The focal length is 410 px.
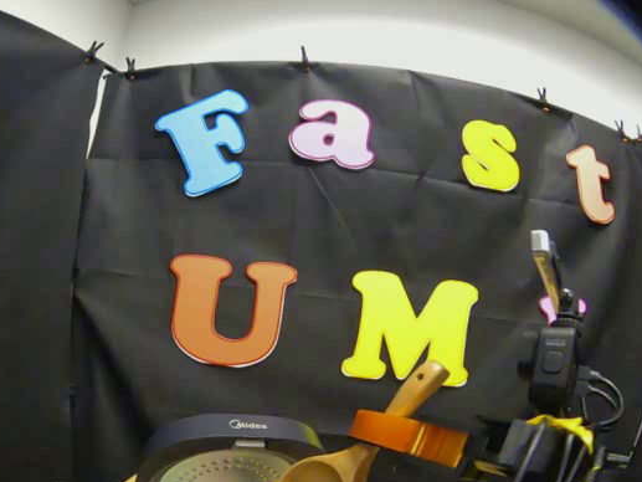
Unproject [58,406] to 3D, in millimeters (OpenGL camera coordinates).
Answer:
(-651, -473, -760)

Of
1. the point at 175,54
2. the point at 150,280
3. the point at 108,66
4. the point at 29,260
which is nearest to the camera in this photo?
the point at 29,260

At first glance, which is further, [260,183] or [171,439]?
[260,183]

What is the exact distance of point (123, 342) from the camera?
867mm

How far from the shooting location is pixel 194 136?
102.6cm

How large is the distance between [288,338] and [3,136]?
2.898 ft

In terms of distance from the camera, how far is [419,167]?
3.397ft

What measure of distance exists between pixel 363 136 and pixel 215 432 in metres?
0.93

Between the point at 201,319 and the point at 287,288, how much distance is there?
8.92 inches

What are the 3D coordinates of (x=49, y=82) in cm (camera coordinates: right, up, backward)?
(-64.8, 53.4, -80.8)

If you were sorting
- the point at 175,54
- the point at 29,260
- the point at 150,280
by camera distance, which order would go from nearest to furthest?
the point at 29,260 < the point at 150,280 < the point at 175,54

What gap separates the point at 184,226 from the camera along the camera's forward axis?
966mm

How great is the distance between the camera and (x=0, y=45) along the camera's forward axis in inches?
25.29

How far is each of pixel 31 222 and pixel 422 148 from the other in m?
1.02

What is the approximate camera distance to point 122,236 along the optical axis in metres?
0.94

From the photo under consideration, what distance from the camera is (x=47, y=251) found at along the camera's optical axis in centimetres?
79.8

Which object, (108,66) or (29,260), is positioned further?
(108,66)

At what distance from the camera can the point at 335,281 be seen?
3.150 ft

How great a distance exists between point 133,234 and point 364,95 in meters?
0.79

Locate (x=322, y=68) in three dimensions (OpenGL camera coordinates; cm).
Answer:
(5.0, 58.1, -109.8)

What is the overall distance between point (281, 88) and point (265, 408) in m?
0.97

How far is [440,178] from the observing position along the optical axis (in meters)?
1.02

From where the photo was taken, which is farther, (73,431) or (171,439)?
(73,431)
